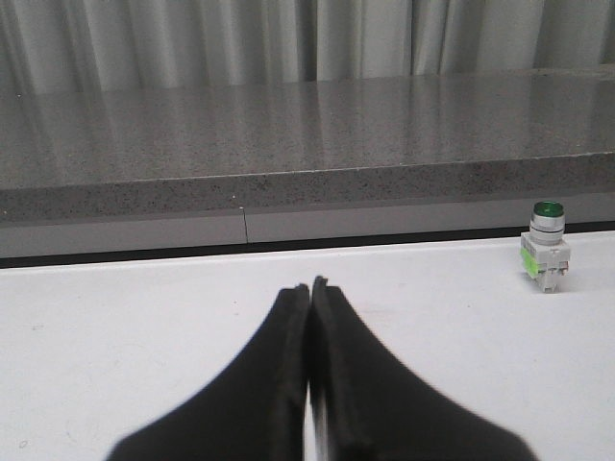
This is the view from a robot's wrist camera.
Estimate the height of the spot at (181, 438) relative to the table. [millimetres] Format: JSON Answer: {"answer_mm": 213}
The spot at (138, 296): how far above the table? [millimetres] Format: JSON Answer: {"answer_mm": 0}
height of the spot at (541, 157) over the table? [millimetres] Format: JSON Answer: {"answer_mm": 96}
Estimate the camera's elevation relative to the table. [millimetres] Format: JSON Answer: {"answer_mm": 263}
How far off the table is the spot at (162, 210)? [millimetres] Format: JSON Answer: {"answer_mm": 62}
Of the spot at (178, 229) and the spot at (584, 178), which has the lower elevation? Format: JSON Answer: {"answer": "spot at (178, 229)"}
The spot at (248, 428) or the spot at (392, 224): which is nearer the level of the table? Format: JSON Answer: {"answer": "spot at (392, 224)"}
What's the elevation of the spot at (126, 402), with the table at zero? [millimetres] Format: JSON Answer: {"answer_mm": 0}
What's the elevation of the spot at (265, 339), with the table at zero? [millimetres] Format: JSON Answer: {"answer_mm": 202}
